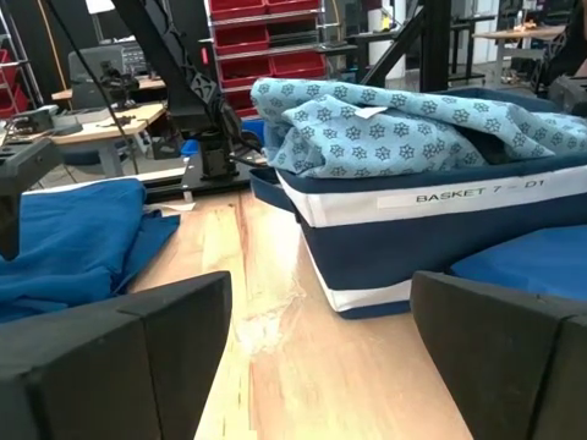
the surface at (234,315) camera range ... 35.1 cm
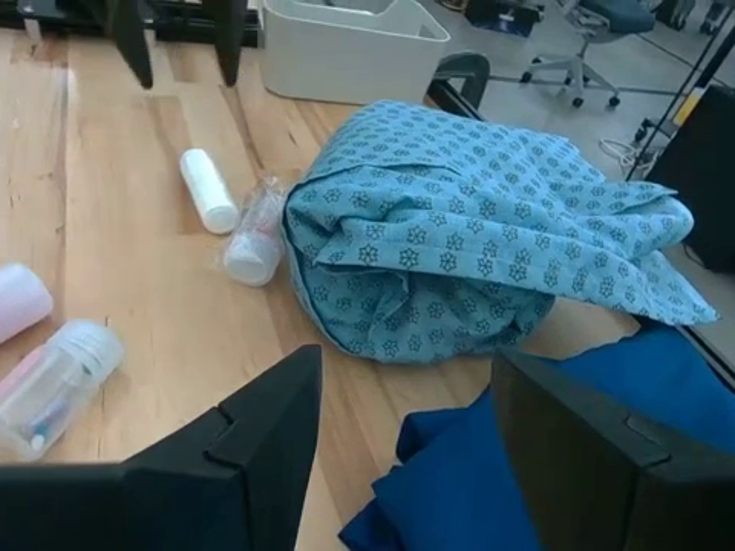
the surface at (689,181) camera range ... 215.5 cm
